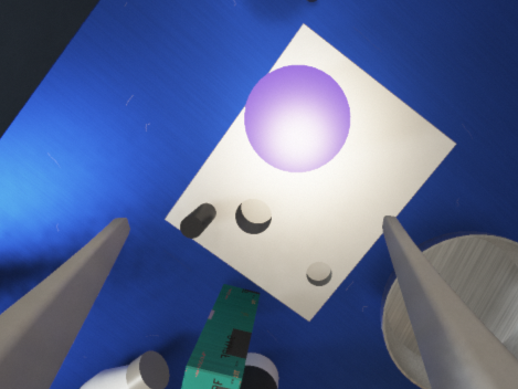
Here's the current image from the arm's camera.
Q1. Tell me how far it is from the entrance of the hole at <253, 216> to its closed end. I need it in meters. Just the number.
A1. 0.025

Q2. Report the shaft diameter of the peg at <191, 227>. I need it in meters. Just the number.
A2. 0.013

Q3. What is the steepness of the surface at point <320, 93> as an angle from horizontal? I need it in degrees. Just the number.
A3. 0

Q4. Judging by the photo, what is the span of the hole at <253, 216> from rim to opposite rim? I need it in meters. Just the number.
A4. 0.023

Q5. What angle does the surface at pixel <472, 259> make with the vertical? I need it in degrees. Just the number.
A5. 90

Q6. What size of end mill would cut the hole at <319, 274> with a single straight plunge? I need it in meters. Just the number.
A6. 0.017

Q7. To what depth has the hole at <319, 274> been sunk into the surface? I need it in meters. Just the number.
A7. 0.008

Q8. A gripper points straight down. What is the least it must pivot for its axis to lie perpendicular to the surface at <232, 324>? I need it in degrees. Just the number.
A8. 90

